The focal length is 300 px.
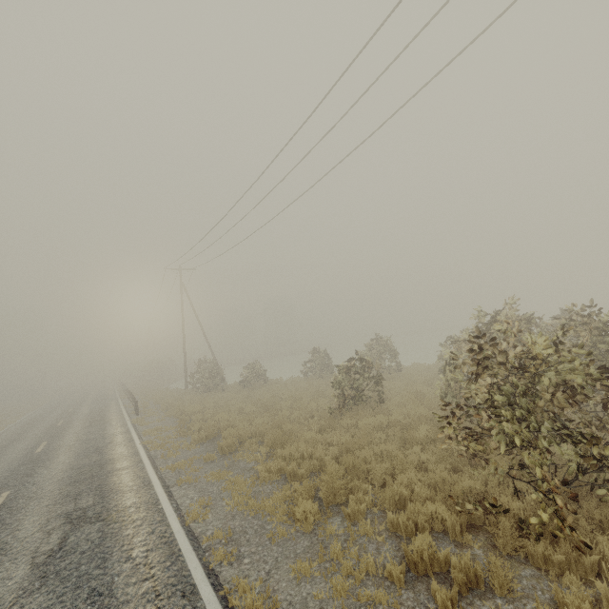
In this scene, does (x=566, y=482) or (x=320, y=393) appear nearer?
(x=566, y=482)

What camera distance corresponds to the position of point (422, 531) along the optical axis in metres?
5.09

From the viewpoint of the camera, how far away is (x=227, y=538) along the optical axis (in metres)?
5.74

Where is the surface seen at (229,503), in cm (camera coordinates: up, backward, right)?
(-456, -697, -171)

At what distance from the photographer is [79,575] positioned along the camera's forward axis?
4.99m

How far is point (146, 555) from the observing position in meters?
5.31

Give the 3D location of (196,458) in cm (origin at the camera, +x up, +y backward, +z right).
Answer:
(-519, -1029, -365)

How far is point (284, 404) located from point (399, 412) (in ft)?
20.1

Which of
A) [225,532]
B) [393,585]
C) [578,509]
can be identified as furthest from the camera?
[225,532]

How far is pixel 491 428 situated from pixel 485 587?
2.30 meters

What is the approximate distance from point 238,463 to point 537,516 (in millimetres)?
7382

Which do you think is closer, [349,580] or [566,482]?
[566,482]

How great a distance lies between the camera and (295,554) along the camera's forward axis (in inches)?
199

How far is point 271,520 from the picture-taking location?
605 centimetres

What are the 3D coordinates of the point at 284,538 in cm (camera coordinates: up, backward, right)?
(-423, -551, -37)

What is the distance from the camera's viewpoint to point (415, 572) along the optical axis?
4.29 m

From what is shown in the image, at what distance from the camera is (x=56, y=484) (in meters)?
9.12

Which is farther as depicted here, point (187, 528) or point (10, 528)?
point (10, 528)

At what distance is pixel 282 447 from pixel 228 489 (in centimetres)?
209

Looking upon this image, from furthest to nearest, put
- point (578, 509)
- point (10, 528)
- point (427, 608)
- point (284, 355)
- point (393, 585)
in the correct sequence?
point (284, 355)
point (10, 528)
point (578, 509)
point (393, 585)
point (427, 608)

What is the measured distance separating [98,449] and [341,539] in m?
11.7
